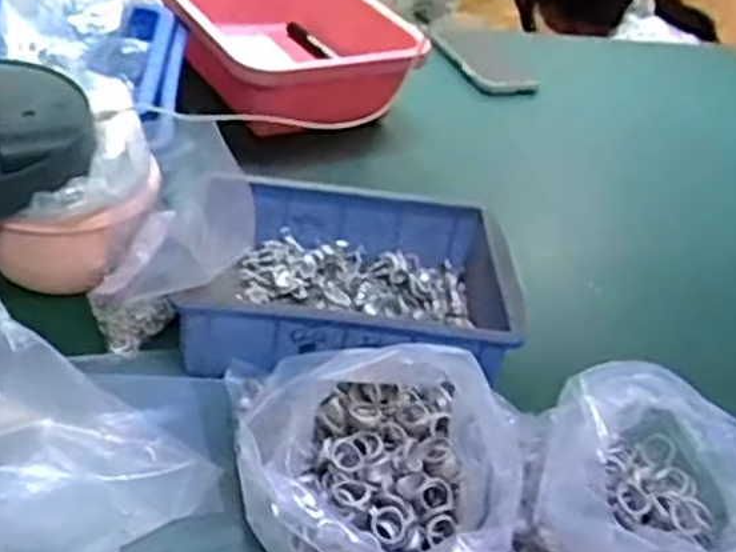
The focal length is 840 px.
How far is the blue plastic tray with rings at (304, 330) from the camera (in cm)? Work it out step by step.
Endpoints: (174, 299), (524, 304)
True size ≈ 26.6 cm
Size in the image = √((524 - 174)² + (304 - 299)²) = 350 px
Depth = focal length × true size / size in the image = 840 × 26.6 / 350 = 63.8 cm
